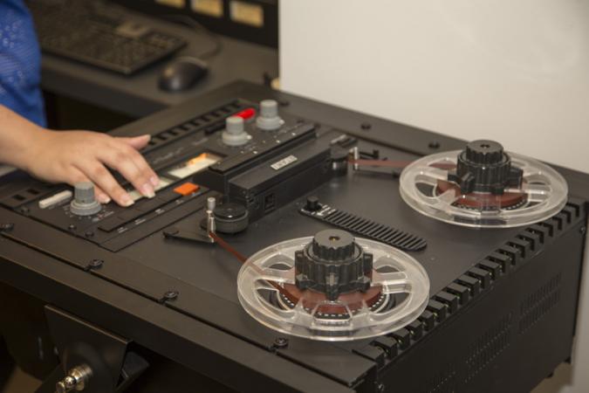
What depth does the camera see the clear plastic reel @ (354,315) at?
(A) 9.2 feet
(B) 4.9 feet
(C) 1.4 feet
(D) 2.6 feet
B
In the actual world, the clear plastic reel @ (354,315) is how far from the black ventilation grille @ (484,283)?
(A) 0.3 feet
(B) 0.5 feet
B
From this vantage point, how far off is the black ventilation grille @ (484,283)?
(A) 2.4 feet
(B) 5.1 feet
B
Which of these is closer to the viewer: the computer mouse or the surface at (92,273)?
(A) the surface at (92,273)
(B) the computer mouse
A
